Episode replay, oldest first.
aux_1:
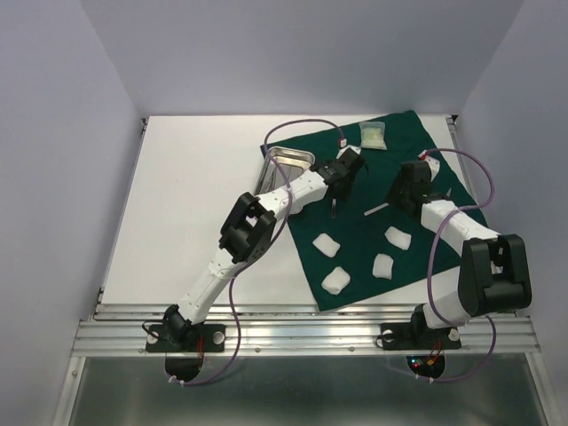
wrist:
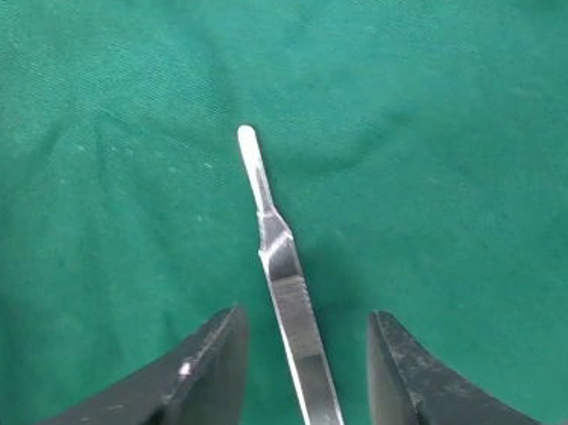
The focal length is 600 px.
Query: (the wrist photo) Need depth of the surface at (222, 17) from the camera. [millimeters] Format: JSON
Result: {"result_mm": 155}
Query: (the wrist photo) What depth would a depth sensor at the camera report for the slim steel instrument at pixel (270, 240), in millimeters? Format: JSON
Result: {"result_mm": 163}
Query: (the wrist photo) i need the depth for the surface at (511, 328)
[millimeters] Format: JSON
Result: {"result_mm": 163}
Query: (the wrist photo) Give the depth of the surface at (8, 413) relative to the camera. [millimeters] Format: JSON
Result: {"result_mm": 175}
